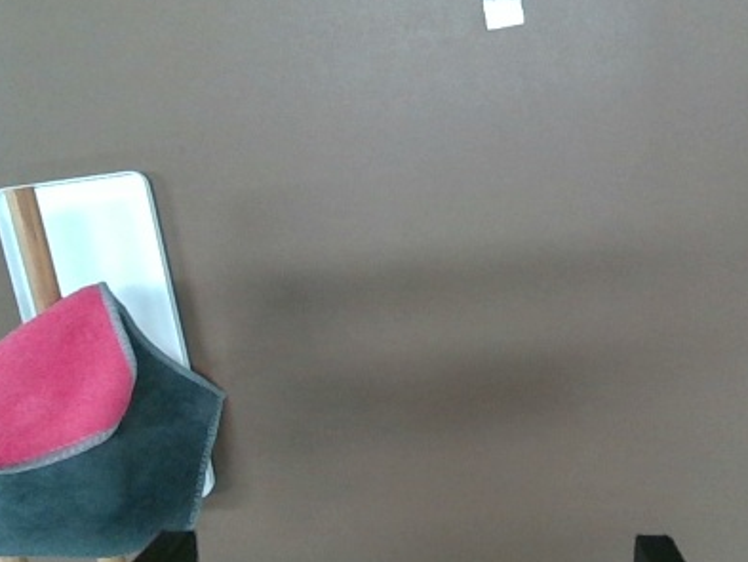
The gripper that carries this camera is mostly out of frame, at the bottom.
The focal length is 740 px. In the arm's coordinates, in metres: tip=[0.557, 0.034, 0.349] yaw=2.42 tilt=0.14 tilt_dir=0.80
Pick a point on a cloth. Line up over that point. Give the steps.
Cloth: pixel (44, 442)
Going straight down, the gripper lands at: (455, 244)
Offset right in the image ≈ -0.227 m
Offset up in the image ≈ -0.083 m
Image right, in the arm's axes = (cos(yaw), sin(yaw)) = (cos(2.42), sin(2.42)) = (-0.751, 0.661)
Image up, in the arm's axes = (-sin(yaw), cos(yaw)) = (-0.661, -0.751)
Move = offset right * image right + offset up * image up = -0.227 * (-0.751, 0.661) + (-0.083) * (-0.661, -0.751) = (0.225, -0.088) m
Goal = tip + move = (0.557, 0.034) + (0.225, -0.088) = (0.782, -0.054) m
Length of the move = sqrt(0.225^2 + (-0.088)^2) = 0.242 m
Lined up before moving (within 0.02 m)? 0.242 >= 0.02, so no
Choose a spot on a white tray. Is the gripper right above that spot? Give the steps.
White tray: pixel (90, 233)
Going straight down, the gripper lands at: (455, 244)
Offset right in the image ≈ -0.251 m
Offset up in the image ≈ 0.014 m
Image right, in the arm's axes = (cos(yaw), sin(yaw)) = (cos(2.42), sin(2.42)) = (-0.751, 0.661)
Image up, in the arm's axes = (-sin(yaw), cos(yaw)) = (-0.661, -0.751)
Move = offset right * image right + offset up * image up = -0.251 * (-0.751, 0.661) + 0.014 * (-0.661, -0.751) = (0.179, -0.176) m
Goal = tip + move = (0.557, 0.034) + (0.179, -0.176) = (0.736, -0.142) m
Length of the move = sqrt(0.179^2 + (-0.176)^2) = 0.251 m
Lined up (within 0.02 m)? 0.251 >= 0.02, so no
